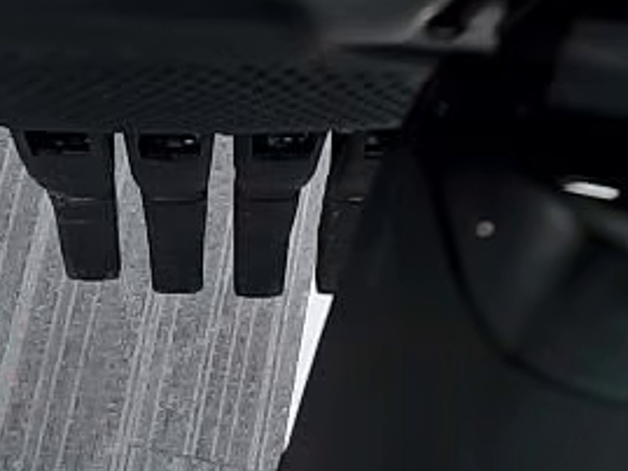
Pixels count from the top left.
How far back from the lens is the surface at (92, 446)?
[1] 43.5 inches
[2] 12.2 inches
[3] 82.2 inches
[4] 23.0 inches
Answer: 4
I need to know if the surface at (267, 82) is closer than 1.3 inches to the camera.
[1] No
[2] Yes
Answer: 1
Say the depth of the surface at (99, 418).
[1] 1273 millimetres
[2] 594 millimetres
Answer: 2
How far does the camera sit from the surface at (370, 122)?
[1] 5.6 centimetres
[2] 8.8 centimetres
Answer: 2
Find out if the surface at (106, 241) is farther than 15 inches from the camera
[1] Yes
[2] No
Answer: 2
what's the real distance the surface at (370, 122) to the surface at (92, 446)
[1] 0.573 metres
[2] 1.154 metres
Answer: 1
